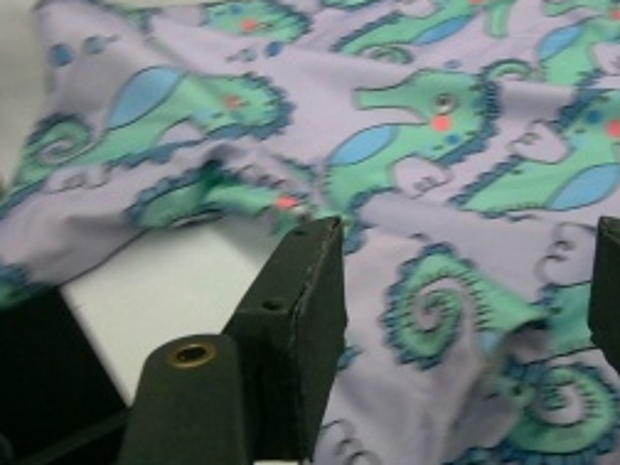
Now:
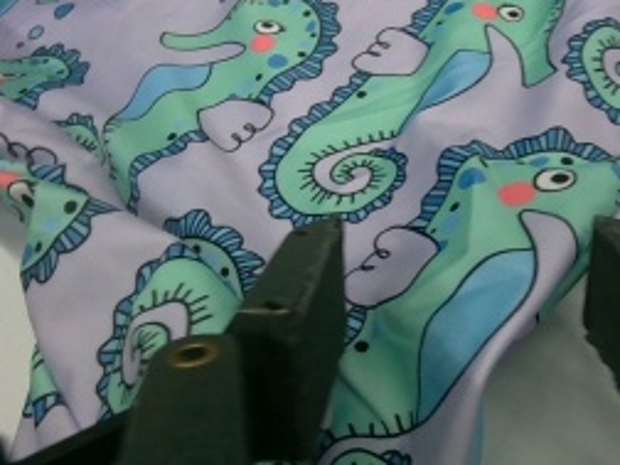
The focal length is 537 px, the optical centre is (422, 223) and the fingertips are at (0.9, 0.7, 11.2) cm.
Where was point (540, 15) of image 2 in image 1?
out of view
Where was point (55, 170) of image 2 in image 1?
[304, 198]
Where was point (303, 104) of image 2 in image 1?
[473, 173]
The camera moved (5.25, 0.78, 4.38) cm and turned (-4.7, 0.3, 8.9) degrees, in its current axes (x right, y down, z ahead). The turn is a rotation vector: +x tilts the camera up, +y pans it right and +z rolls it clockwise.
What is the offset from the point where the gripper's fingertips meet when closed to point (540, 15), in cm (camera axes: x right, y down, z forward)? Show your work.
Same point in image 1: out of view, so can't triangulate
Depth by eye: about 17.5 cm
Right of the camera = (x - centre x) * depth / focal length = (540 - 422) * 17.5 / 537 = 3.8 cm
Down from the camera = (y - centre y) * depth / focal length = (15 - 223) * 17.5 / 537 = -6.8 cm
Offset = (right, down, depth) - fingertips = (3.8, -6.8, 17.5) - (0.9, 0.7, 11.2) = (2.9, -7.5, 6.3) cm
Between the fingers? no
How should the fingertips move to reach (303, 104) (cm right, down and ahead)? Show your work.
Same point in image 1: (473, 173)
Lens distortion: small
Corrected for the turn = (473, 173) rotated by (4.7, -0.3, -8.9) degrees = (459, 121)
Parallax in x = 459 - 303 = 156 px
Pixels from centre = 459 - 422 = 37 px
Depth = (focal length * move right - pixels from centre * move ahead) / parallax = (537 * 5.25 - 37 * 4.38) / 156 = (2819.25 - 162.06) / 156 = 2657.19 / 156 = 17.0 cm
Right of the camera = (x - centre x) * depth / focal length = (303 - 422) * 17.0 / 537 = -3.8 cm
Down from the camera = (y - centre y) * depth / focal length = (104 - 223) * 17.0 / 537 = -3.8 cm
Offset = (right, down, depth) - fingertips = (-3.8, -3.8, 17.0) - (0.9, 0.7, 11.2) = (-4.7, -4.5, 5.8) cm
Between the fingers? no
